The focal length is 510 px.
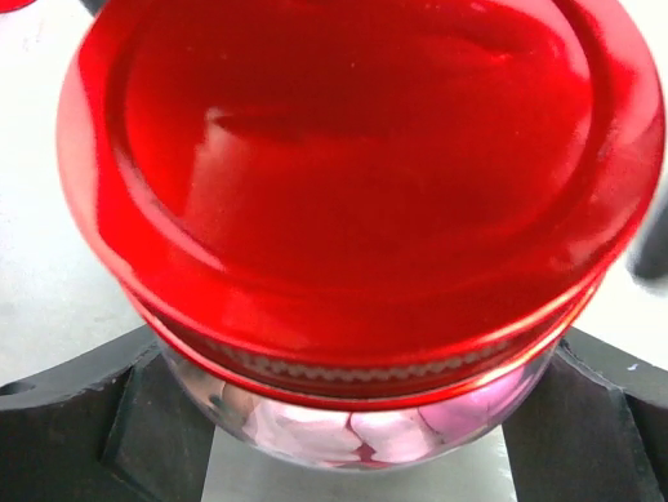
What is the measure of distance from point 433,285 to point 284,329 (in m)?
0.014

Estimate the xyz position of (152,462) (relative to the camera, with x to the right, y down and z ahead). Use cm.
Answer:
(-3.3, 3.9, 9.4)

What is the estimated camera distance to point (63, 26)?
0.247 metres

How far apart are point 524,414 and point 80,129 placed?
4.06 inches

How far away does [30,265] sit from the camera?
194mm

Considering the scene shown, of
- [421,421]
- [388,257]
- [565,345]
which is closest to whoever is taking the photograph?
[388,257]

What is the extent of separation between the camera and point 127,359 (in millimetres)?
92

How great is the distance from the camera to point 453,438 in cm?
7.9

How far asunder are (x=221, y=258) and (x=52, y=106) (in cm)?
22.1

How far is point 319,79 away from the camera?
54 millimetres

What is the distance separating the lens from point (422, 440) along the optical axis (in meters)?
0.076

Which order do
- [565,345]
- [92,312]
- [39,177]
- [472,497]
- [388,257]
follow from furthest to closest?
[39,177] → [92,312] → [472,497] → [565,345] → [388,257]

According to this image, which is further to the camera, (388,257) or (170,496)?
(170,496)

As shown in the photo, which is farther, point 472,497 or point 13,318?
point 13,318

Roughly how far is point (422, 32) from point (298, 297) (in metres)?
0.033

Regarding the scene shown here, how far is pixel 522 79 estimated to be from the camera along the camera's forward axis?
0.054 metres

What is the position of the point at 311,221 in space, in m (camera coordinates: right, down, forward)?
(-0.002, -0.003, 0.049)

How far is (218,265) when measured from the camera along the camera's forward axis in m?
0.049

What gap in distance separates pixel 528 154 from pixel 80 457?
7.0 cm

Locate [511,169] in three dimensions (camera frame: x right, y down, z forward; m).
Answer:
(0.018, -0.008, 0.051)

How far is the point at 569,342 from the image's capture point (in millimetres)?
96

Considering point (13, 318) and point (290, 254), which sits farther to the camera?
point (13, 318)
